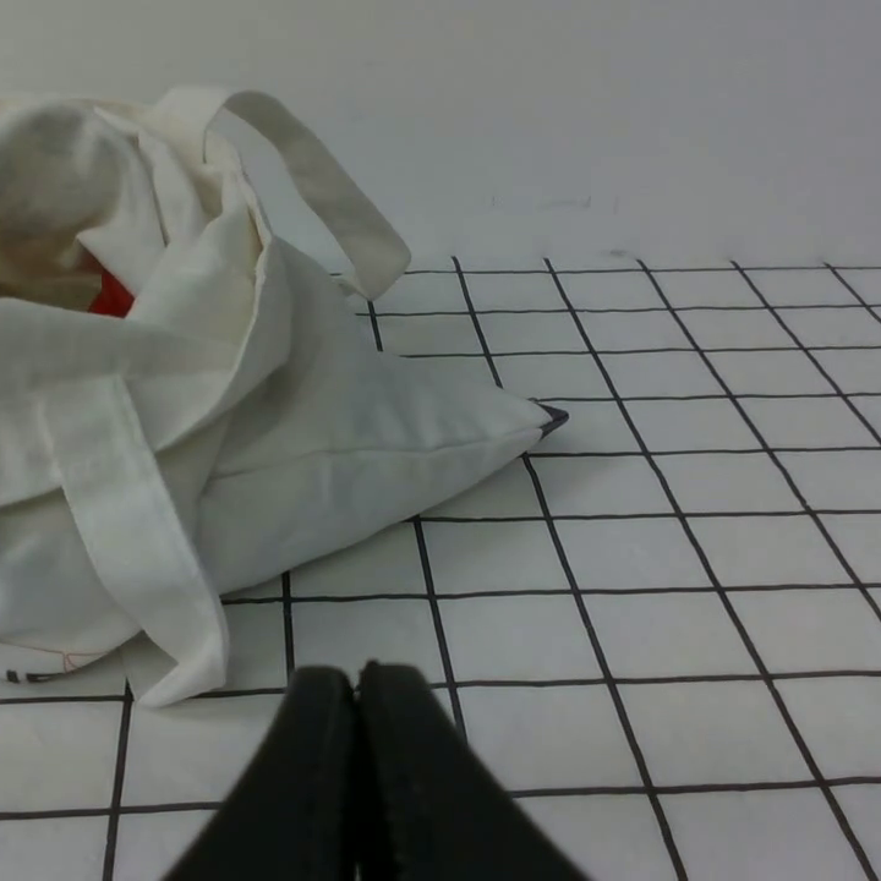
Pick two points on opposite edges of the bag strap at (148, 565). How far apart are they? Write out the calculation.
Real size ≈ 9.5 cm
Edge pixels: (80, 381), (196, 694)
Size in pixels = sqrt((196 - 80)^2 + (694 - 381)^2) = 334 px
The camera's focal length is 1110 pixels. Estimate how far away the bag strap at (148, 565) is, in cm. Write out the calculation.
Depth = focal length * real size / size in pixels = 1110 * 9.5 / 334 = 31.6 cm
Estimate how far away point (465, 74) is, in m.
0.49
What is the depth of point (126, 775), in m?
0.30
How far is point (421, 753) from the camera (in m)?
0.09
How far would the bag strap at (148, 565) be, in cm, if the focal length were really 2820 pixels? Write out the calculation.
Depth = focal length * real size / size in pixels = 2820 * 9.5 / 334 = 80.2 cm
